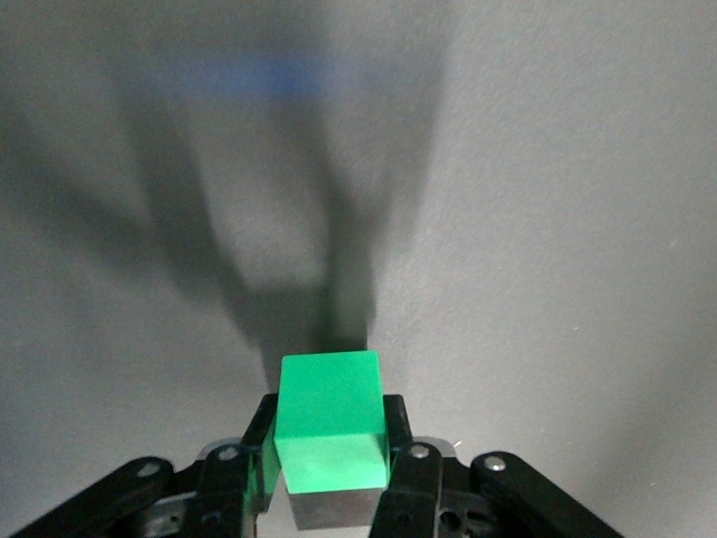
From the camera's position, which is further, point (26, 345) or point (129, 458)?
point (129, 458)

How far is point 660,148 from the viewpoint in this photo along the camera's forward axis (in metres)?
0.139

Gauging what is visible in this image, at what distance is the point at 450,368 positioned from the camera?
0.191m

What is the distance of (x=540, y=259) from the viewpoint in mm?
161

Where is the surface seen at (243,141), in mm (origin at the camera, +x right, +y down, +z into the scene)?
(-34, -38, 125)

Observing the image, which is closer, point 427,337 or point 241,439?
point 241,439

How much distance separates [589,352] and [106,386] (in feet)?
0.681

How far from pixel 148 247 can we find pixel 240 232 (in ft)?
0.100

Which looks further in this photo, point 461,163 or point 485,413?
point 485,413

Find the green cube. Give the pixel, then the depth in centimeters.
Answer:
(328, 417), 13.4 centimeters

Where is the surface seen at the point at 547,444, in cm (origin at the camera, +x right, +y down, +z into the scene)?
(10.1, 9.3, 23.4)

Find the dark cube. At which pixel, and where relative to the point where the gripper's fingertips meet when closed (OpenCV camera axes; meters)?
[331,510], offset (-0.006, 0.063, 0.064)

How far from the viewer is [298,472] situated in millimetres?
138

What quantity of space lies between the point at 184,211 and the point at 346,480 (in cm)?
10.1

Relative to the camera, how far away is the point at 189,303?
0.512 feet

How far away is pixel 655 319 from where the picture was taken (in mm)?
186

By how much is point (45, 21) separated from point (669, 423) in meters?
0.312

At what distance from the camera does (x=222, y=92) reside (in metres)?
0.117

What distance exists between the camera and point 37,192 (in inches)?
5.00
